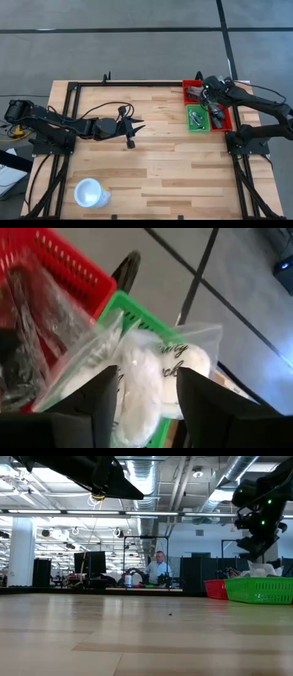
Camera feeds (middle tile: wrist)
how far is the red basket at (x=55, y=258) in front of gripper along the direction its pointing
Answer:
128 millimeters
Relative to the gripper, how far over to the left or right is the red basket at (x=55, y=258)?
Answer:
87 millimeters left
